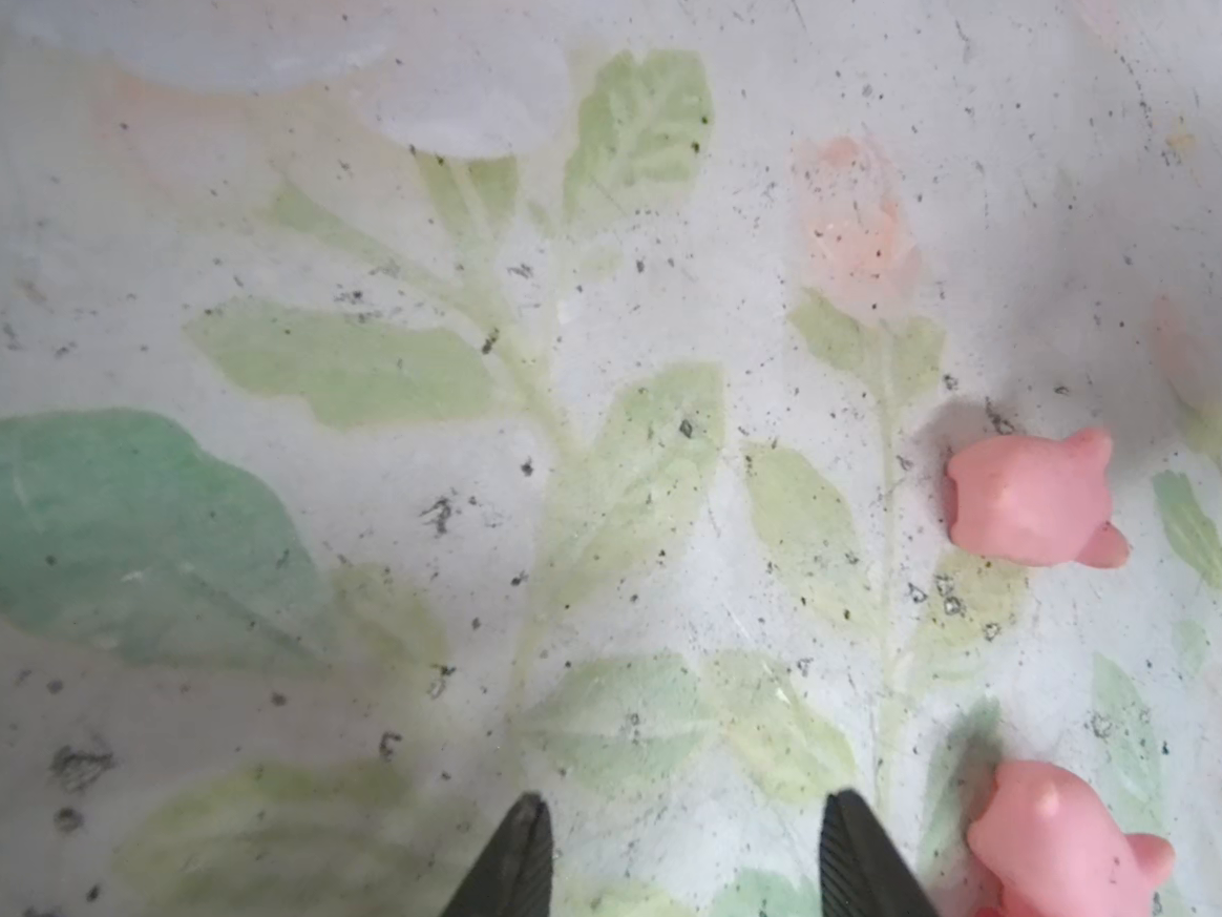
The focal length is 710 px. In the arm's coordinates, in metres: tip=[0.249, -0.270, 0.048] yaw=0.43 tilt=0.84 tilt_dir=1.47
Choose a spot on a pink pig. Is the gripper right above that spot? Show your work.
Pink pig: pixel (1076, 874)
Going straight down, the gripper lands at: (579, 788)
Offset right in the picture ≈ 0.106 m
Offset up in the picture ≈ -0.024 m
Picture right, in the arm's axes = (cos(yaw), sin(yaw)) = (cos(0.43), sin(0.43)) = (0.909, 0.417)
Picture up, in the arm's axes = (-sin(yaw), cos(yaw)) = (-0.417, 0.909)
Move = offset right × picture right + offset up × picture up = 0.106 × (0.909, 0.417) + (-0.024) × (-0.417, 0.909) = (0.106, 0.022) m
Target = tip + move = (0.249, -0.270) + (0.106, 0.022) = (0.355, -0.248) m
Distance to move = √(0.106² + 0.022²) = 0.108 m
Lined up (within 0.02 m)? 0.108 ≥ 0.02, so no
